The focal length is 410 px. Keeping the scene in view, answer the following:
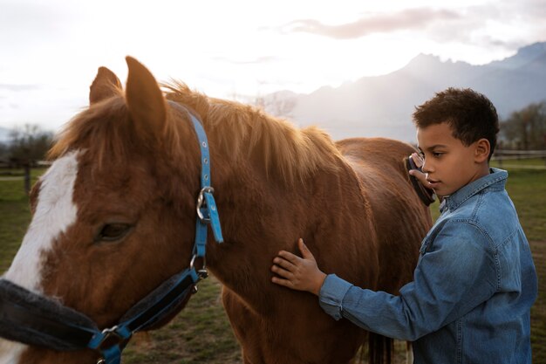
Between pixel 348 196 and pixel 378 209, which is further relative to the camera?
pixel 378 209

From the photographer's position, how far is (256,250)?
1941mm

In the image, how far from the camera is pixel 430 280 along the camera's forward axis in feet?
5.86

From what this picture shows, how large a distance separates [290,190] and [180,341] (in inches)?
140

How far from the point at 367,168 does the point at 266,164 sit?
67.9 inches

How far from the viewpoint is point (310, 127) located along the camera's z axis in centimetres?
257

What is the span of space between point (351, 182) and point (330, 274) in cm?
67

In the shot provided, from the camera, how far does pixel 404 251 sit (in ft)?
9.86

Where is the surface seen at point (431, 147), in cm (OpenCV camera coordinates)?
(76, -16, 197)

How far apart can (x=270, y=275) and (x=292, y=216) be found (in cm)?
31

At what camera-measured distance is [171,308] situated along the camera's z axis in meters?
1.72

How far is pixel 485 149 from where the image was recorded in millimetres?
1943

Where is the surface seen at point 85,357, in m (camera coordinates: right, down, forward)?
(-0.71, 0.67, 1.55)

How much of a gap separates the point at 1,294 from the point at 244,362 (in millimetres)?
1854

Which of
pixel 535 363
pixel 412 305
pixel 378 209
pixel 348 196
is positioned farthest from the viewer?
pixel 535 363

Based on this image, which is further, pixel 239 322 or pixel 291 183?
pixel 239 322

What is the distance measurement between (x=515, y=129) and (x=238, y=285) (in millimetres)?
55102

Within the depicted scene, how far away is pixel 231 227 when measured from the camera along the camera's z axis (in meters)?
1.84

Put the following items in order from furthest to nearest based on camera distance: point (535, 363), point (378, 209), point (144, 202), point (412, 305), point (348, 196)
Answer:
point (535, 363) > point (378, 209) > point (348, 196) > point (412, 305) > point (144, 202)

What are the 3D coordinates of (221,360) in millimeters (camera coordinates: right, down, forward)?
(-555, 1935, 4449)

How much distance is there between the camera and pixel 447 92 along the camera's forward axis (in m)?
2.09

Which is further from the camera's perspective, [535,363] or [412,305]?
[535,363]

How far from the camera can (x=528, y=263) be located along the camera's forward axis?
2029 millimetres
